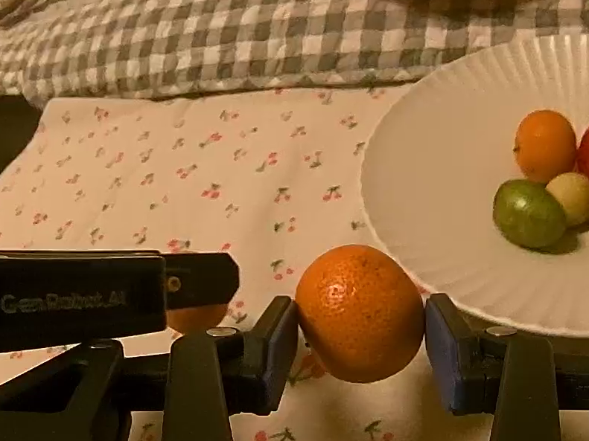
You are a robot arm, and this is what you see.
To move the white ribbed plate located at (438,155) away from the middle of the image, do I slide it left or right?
right
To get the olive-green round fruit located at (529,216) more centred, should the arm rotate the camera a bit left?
no
